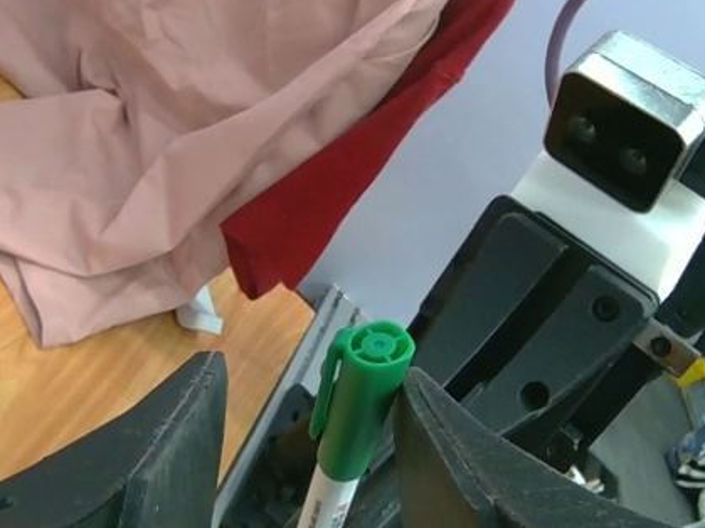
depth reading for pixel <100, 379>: 54 cm.
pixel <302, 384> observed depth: 73 cm.
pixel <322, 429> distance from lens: 15 cm.
